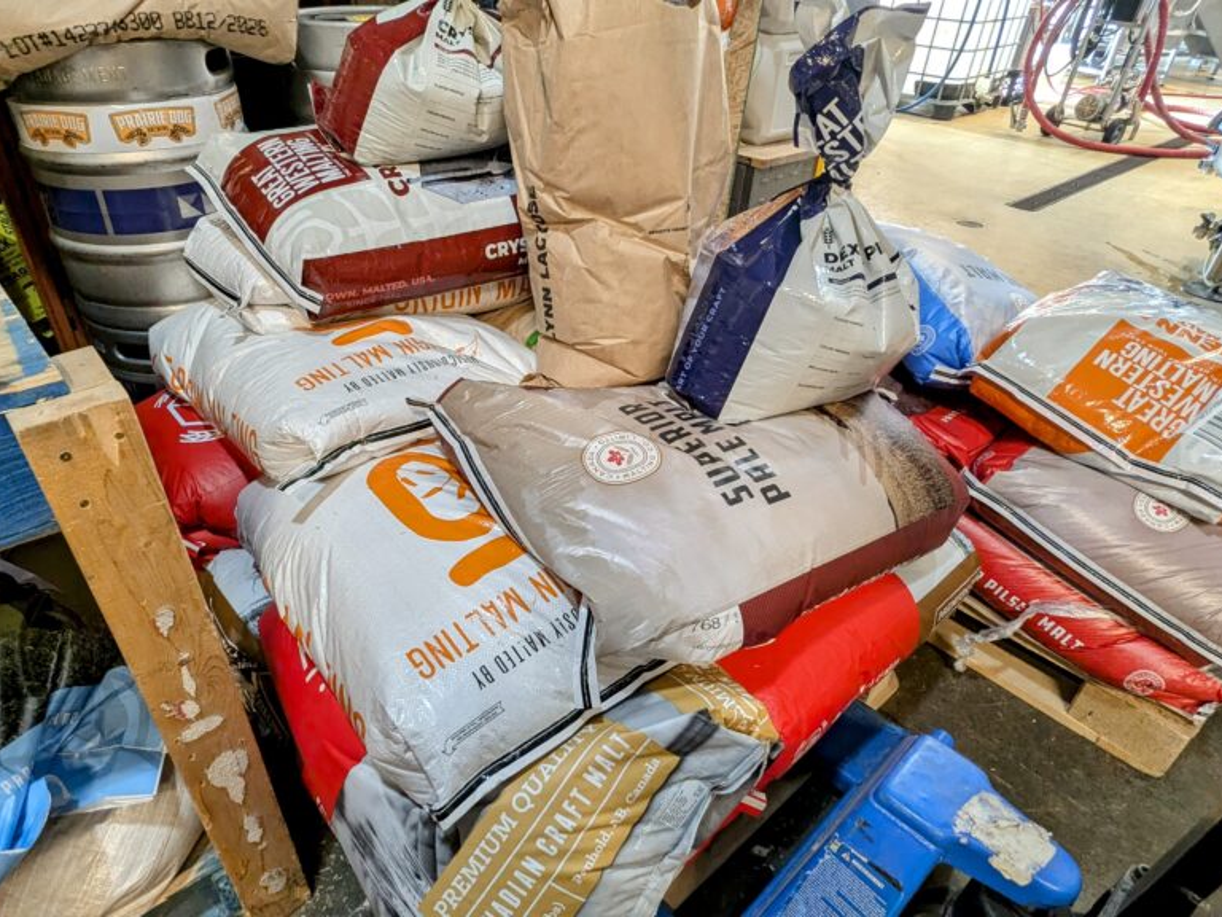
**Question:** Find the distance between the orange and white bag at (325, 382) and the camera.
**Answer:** Approximately 132.5 cm.

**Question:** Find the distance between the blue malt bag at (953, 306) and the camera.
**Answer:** Approximately 180.5 cm.

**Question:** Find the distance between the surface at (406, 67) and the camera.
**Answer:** Approximately 140.3 cm.

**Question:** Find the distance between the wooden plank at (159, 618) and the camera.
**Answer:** Approximately 100.5 cm.

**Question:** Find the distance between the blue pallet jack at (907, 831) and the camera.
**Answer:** Approximately 112.6 cm.

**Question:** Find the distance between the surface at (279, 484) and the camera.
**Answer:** Approximately 132.8 cm.

